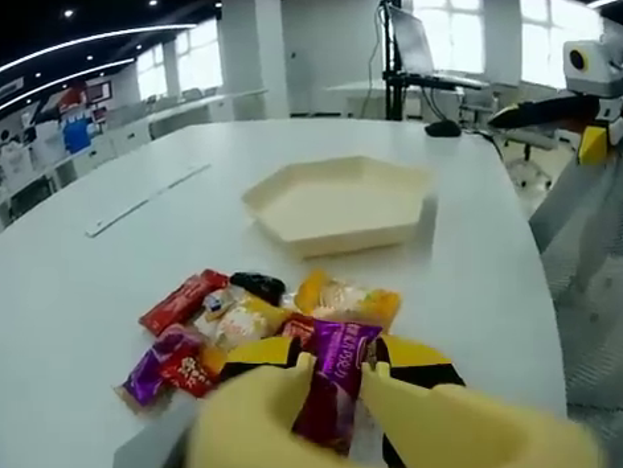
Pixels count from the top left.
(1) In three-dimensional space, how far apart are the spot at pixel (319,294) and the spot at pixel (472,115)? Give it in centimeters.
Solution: A string stretched from the spot at pixel (319,294) to the spot at pixel (472,115) would measure 412.8 cm.
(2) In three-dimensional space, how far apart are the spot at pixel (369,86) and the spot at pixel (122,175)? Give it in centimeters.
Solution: A string stretched from the spot at pixel (369,86) to the spot at pixel (122,175) would measure 206.5 cm.
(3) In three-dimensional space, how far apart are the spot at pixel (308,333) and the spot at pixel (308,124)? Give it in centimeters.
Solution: A string stretched from the spot at pixel (308,333) to the spot at pixel (308,124) would measure 72.0 cm.
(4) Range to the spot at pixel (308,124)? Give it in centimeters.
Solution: From the look of it, the spot at pixel (308,124) is 78.1 cm from the camera.
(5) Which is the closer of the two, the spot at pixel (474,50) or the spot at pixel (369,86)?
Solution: Checking the spot at pixel (474,50) against the spot at pixel (369,86), the one with less depth is the spot at pixel (369,86).
